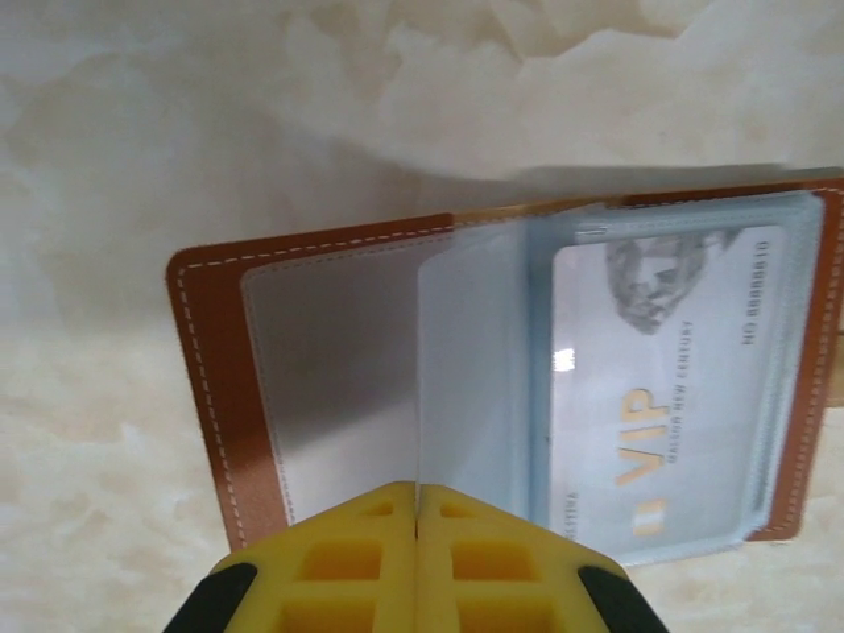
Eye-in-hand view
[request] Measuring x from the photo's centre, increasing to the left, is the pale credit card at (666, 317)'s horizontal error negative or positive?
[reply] Negative.
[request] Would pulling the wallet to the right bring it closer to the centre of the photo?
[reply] No.
